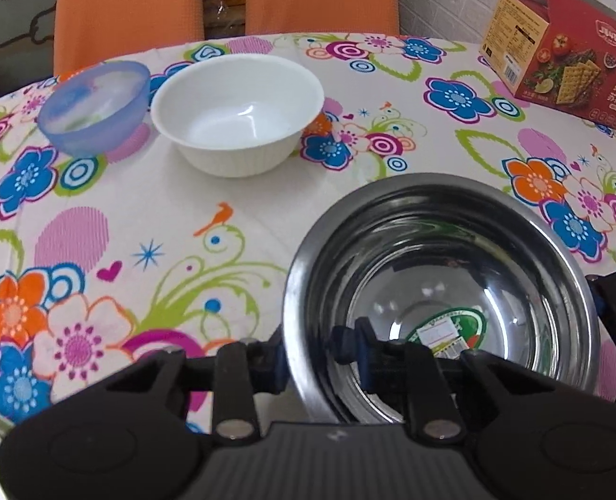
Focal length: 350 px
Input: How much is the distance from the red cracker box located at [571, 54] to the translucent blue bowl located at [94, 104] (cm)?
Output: The Euclidean distance from the red cracker box located at [571, 54] to the translucent blue bowl located at [94, 104] measures 50.5 cm.
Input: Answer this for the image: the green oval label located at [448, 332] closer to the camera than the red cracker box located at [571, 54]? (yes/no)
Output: Yes.
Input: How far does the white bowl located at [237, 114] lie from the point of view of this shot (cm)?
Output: Along the camera's viewing axis, the white bowl located at [237, 114] is 26.8 cm out.
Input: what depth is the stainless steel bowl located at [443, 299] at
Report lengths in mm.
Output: From the viewpoint of this photo, the stainless steel bowl located at [443, 299] is 164 mm away.
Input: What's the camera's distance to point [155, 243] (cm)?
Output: The camera sees point [155, 243] at a depth of 20.4 cm.
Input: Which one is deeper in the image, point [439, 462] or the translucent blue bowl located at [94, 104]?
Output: In this photo, of the translucent blue bowl located at [94, 104] and point [439, 462], the more distant one is the translucent blue bowl located at [94, 104].
